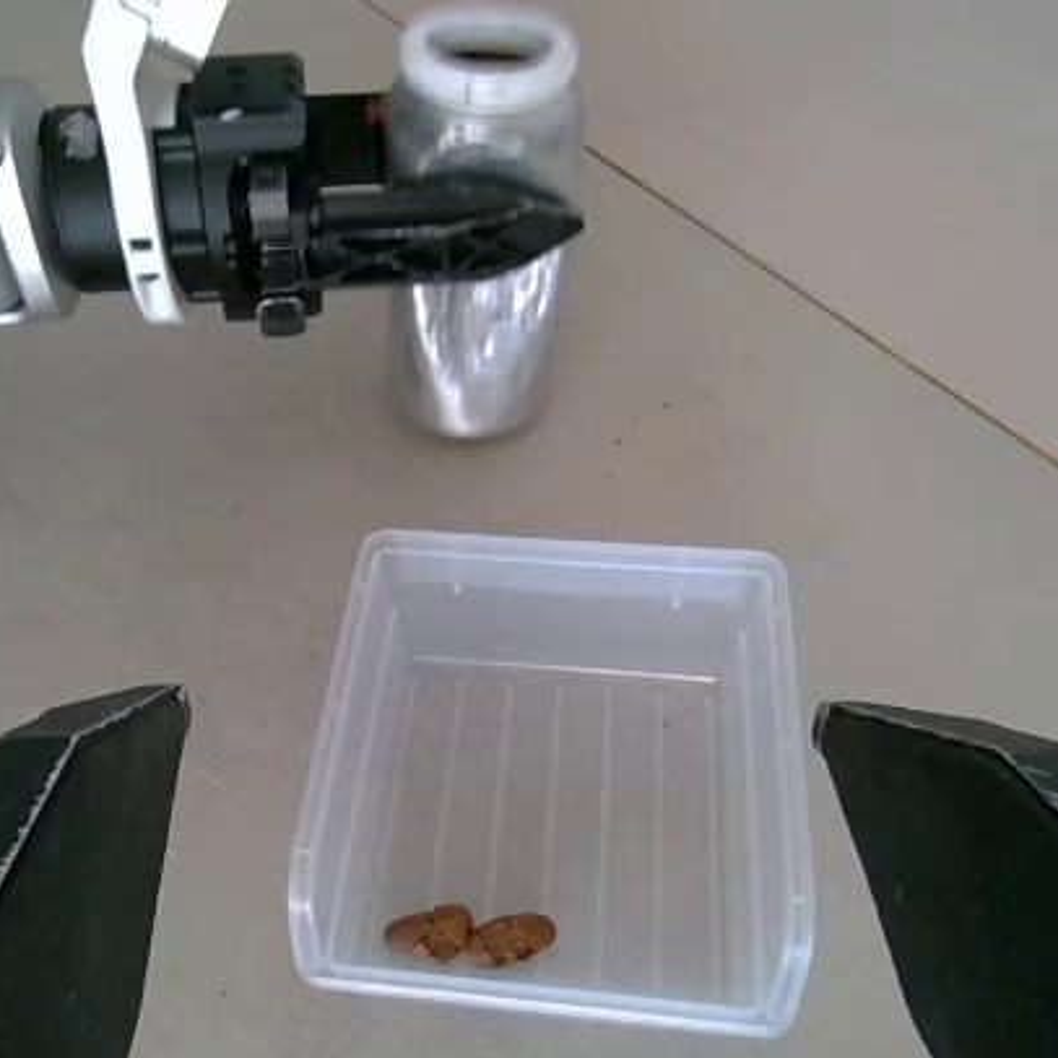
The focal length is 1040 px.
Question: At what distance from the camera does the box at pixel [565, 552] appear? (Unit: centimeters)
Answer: I'd say 25.7 centimeters.

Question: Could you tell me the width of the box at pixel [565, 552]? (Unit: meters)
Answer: Something like 0.107 meters.

